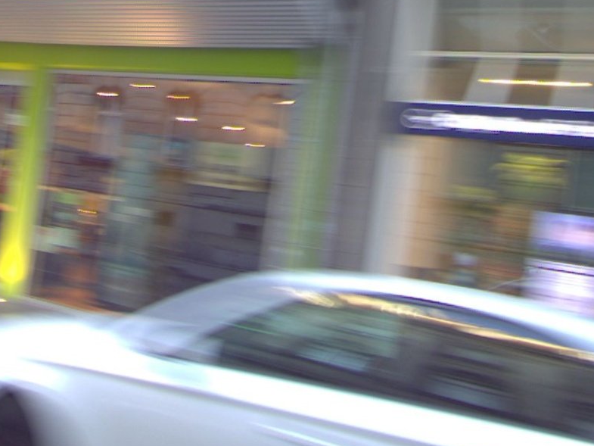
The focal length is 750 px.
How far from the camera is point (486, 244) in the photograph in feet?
25.5

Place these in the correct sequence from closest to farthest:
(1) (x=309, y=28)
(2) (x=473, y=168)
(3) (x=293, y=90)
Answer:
(1) (x=309, y=28) < (3) (x=293, y=90) < (2) (x=473, y=168)

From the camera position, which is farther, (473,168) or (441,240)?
(473,168)

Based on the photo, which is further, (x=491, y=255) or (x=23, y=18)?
(x=23, y=18)

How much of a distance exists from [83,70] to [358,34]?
3.47m

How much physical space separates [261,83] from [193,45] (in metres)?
0.88

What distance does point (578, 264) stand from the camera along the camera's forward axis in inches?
313

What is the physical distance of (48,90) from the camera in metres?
9.18

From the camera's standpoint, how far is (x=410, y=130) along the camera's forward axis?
24.8 feet

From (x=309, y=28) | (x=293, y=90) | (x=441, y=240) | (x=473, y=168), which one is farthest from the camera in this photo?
(x=473, y=168)

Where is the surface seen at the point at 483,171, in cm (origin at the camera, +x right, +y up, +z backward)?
(270, 75, -1171)

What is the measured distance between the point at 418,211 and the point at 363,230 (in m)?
1.34

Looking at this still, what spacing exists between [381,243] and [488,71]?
248cm

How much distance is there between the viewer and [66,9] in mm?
8103

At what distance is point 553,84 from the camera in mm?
8243

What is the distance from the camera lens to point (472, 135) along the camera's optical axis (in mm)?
7344

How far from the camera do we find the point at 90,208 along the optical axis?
1874 centimetres

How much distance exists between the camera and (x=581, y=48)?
813 centimetres

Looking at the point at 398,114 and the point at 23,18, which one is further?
the point at 23,18

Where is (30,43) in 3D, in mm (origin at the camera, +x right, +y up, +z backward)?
(-3380, 2201, -9037)

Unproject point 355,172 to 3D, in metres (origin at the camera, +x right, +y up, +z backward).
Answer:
(0.55, 0.49, -7.56)

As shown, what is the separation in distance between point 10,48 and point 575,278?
23.5 feet

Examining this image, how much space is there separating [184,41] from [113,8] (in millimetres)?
852
